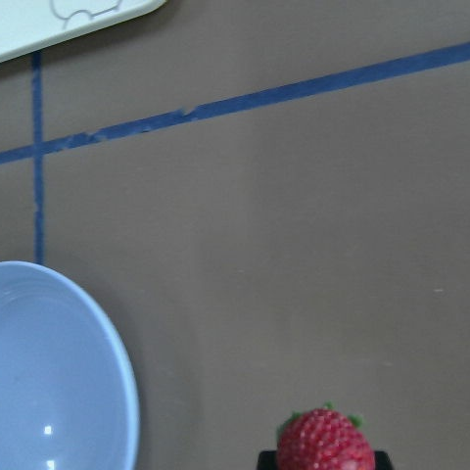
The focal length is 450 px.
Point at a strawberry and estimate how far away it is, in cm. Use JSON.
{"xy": [325, 443], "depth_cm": 12.9}
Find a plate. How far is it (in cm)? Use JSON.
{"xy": [39, 372], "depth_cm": 31.9}
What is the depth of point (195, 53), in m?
0.302
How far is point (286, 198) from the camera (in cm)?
27.1
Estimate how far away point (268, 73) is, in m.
0.282
